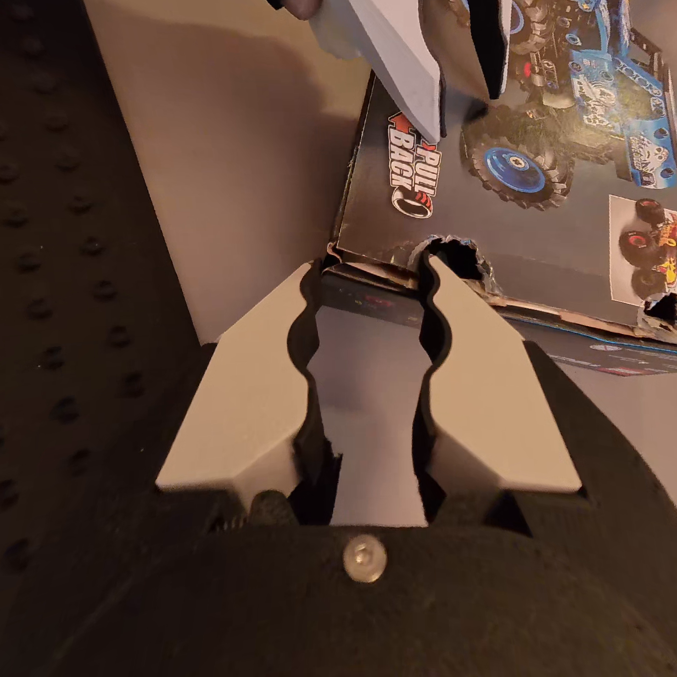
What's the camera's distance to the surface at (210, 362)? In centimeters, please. 9.0 cm.
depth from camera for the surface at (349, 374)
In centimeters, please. 19.3 cm.
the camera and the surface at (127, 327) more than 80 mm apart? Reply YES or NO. YES.
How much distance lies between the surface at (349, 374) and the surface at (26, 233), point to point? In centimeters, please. 15.5 cm.
